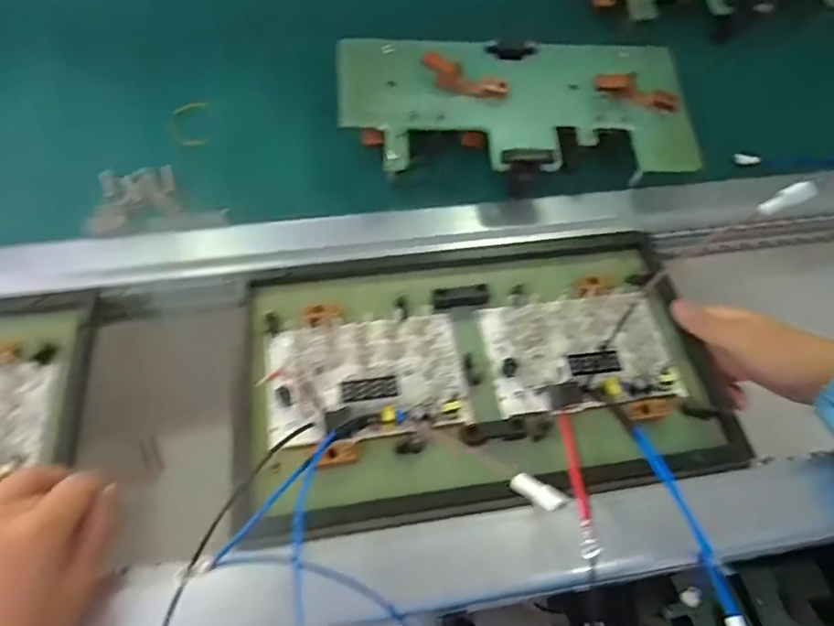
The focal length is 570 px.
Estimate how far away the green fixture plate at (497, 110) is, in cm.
48.7
